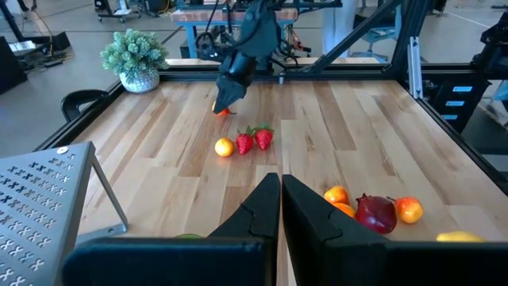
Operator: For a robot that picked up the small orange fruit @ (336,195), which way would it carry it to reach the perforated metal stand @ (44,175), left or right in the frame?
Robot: left
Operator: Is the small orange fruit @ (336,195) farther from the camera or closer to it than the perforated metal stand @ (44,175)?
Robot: farther
